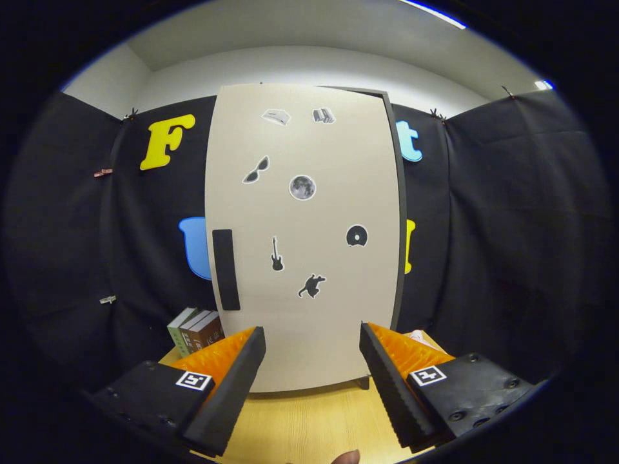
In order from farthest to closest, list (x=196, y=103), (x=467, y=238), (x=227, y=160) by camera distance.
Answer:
(x=467, y=238)
(x=196, y=103)
(x=227, y=160)

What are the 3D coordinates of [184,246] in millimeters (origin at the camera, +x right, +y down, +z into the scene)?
(-491, 61, 729)

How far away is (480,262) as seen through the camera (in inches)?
31.72

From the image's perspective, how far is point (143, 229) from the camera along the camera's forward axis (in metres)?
0.691

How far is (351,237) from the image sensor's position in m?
0.342

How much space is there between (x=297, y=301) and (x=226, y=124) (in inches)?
13.95

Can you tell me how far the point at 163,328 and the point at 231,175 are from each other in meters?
0.927

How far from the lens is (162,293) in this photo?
0.702m

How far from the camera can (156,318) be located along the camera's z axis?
2.275ft

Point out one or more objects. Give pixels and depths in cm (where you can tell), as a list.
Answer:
- person (346, 457)
- black vertical handle (225, 269): 29.5 cm
- wooden table (305, 421)
- tall beige cabinet (305, 238): 32.5 cm

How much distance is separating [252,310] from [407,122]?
3.975 ft

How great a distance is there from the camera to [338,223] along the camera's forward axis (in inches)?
13.25

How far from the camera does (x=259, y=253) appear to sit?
309mm

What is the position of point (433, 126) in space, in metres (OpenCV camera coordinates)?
(0.735, -0.733, 0.952)

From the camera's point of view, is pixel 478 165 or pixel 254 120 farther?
pixel 478 165

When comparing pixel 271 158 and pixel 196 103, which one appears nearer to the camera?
pixel 271 158

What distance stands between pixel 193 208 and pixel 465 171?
4.306 ft

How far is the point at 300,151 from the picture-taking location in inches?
12.48
